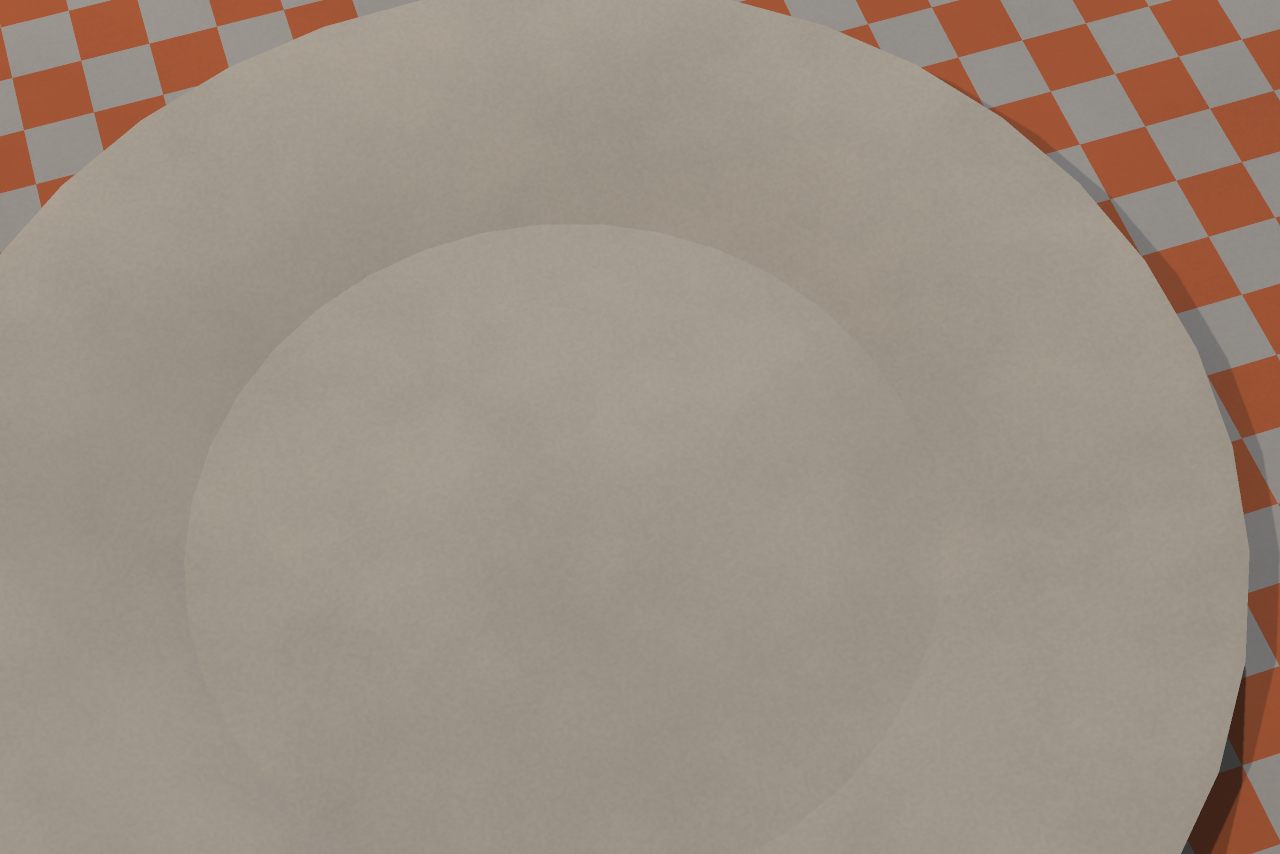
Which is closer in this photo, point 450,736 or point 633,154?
point 450,736

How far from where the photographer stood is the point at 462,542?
33.1cm

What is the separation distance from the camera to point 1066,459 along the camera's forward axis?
330mm

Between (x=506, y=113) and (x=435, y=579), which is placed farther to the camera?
(x=506, y=113)

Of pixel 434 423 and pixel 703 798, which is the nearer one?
pixel 703 798

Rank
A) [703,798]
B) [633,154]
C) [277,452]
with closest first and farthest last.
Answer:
[703,798] → [277,452] → [633,154]

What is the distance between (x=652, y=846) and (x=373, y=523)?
0.070 metres

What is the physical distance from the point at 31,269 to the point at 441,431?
0.245ft

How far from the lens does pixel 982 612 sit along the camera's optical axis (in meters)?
0.321

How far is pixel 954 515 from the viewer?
332mm

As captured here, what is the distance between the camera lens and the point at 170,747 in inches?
12.21

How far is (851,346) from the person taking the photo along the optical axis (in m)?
0.349

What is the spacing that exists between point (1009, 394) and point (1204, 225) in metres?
0.058

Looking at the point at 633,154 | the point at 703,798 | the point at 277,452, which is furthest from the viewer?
the point at 633,154

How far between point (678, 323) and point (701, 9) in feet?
0.202

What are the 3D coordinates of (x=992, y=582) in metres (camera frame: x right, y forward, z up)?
(0.055, 0.323, -0.024)

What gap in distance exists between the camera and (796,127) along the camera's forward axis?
36.3 cm

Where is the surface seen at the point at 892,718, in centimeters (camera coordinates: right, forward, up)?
(3.9, 31.5, -4.5)

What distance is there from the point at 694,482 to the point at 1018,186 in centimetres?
7.7

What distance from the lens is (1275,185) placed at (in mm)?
370

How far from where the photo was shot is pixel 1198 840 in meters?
0.309

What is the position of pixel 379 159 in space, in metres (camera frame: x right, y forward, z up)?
(-0.046, 0.362, 0.047)

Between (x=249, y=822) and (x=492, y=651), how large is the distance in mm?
45
